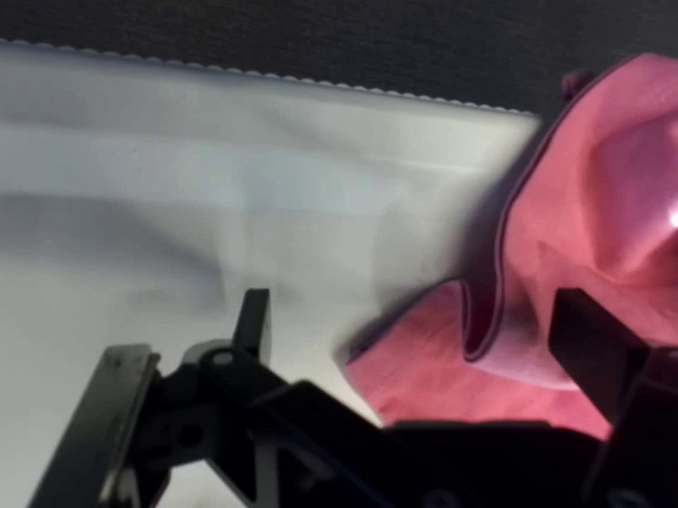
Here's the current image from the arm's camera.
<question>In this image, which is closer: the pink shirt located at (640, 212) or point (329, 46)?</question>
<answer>The pink shirt located at (640, 212).</answer>
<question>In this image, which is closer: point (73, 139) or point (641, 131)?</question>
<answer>Point (73, 139).</answer>
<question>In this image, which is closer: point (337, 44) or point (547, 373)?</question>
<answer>Point (547, 373).</answer>
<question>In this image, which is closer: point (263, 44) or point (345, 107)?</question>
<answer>Point (345, 107).</answer>
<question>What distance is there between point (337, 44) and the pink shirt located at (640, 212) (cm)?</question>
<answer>93.6 cm.</answer>
